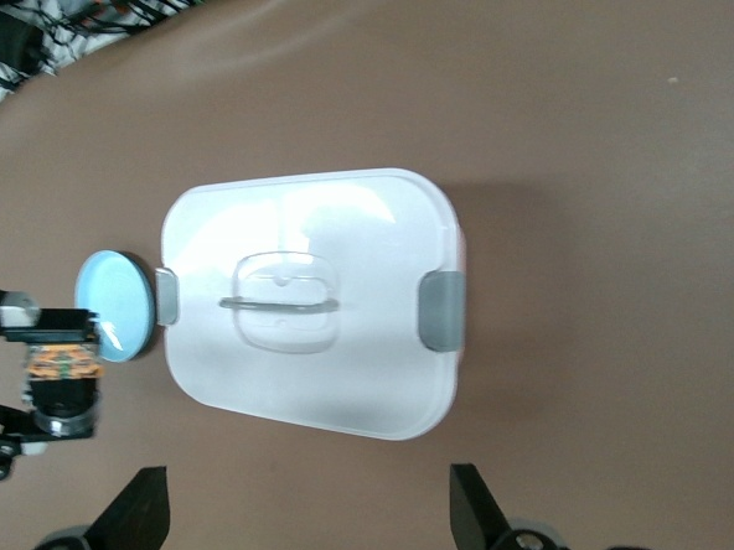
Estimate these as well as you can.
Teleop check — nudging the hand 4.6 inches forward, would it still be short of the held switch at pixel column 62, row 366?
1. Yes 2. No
1.
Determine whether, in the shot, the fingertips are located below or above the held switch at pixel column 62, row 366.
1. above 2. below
2.
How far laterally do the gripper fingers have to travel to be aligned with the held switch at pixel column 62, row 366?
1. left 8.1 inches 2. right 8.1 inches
1.
